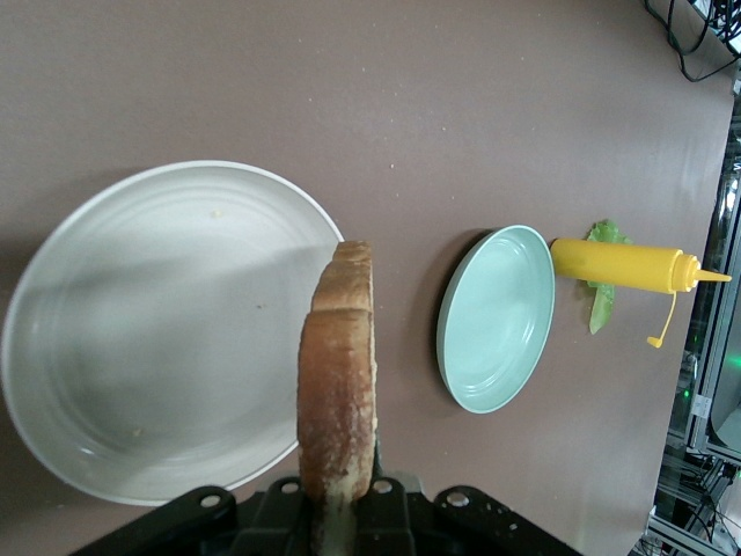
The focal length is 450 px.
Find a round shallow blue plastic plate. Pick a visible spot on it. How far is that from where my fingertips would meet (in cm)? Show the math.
Where the fingertips would meet: pixel (346, 452), depth ~ 16.4 cm
Round shallow blue plastic plate: pixel (498, 301), depth ~ 49.3 cm
Ahead = object depth - fingertip depth = 49.3 - 16.4 = 32.9 cm
Right of the fingertips ~ 14.7 cm
Down from the fingertips ~ -4.1 cm
Straight-line distance = sqrt(ahead**2 + right**2 + down**2) = sqrt(32.9**2 + 14.7**2 + (-4.1)**2) = 36.3 cm
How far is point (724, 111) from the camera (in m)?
1.007
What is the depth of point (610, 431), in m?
0.866
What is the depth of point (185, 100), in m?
0.248
